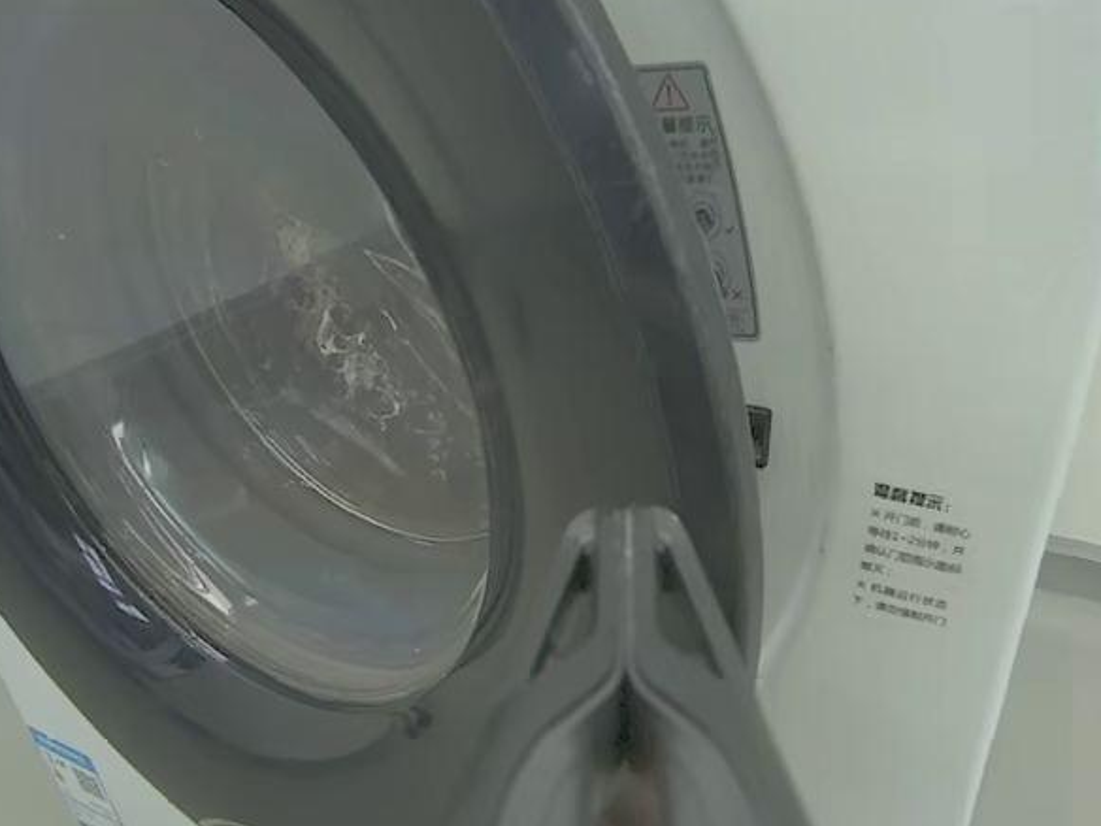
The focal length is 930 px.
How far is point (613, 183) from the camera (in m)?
0.153
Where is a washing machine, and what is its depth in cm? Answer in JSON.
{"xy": [451, 157], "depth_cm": 16.9}
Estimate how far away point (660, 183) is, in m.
0.153
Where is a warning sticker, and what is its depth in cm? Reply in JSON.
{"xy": [677, 87], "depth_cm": 22.2}
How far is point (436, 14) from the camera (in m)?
0.157
